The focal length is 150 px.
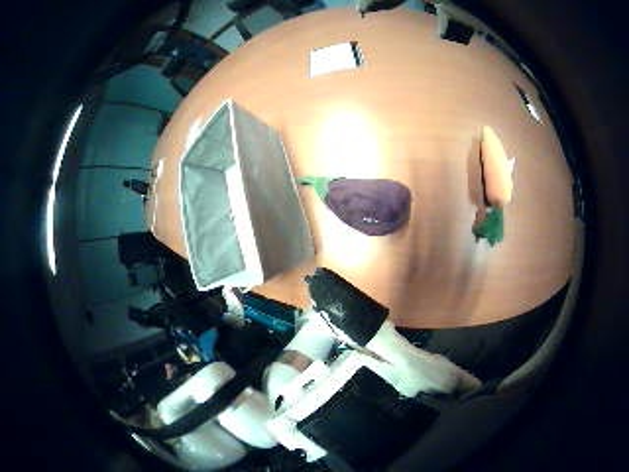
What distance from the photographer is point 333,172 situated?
0.292m

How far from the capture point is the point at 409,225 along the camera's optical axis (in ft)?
0.787

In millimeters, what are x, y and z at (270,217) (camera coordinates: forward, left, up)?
(212, 60, 21)

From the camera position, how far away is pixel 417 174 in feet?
0.740

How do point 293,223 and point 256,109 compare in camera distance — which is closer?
point 293,223

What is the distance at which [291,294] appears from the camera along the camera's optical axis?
355mm

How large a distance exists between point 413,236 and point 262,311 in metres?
0.517

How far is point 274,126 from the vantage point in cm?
34.5

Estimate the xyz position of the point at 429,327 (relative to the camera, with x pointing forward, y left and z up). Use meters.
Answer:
(0.224, -0.251, -0.205)

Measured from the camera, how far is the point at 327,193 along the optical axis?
23.8cm

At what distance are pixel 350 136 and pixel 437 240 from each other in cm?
26.6

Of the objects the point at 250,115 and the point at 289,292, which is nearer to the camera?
the point at 250,115

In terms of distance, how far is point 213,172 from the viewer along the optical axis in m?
0.381

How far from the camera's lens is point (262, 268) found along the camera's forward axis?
0.174 m

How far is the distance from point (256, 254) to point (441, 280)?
32.5 centimetres

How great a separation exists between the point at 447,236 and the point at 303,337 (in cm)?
37.3

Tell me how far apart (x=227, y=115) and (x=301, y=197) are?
244mm

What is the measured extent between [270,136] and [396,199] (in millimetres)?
282

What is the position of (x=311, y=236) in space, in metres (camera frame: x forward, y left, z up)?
(0.317, 0.000, -0.012)

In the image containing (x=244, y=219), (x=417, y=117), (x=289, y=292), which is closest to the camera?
(x=417, y=117)

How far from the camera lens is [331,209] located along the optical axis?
249 millimetres

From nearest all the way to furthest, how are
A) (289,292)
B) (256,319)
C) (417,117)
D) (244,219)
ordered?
(417,117)
(289,292)
(244,219)
(256,319)

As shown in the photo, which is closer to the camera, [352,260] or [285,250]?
[285,250]
